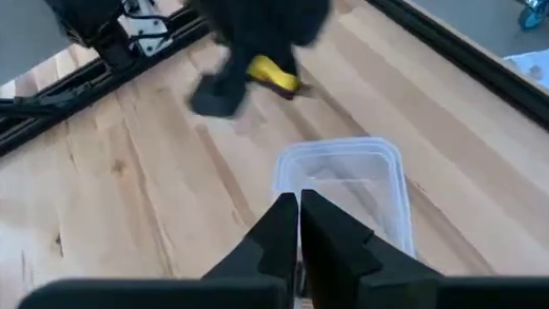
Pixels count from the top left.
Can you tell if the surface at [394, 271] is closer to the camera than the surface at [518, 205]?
Yes.
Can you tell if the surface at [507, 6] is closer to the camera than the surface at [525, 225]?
No.
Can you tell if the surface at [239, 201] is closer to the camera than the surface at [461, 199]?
No.
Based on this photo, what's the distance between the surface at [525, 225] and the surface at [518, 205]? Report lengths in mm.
My estimate is 19 mm.
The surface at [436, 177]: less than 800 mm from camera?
Yes.
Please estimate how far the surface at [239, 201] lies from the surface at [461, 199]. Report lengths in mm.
That's roughly 232 mm.
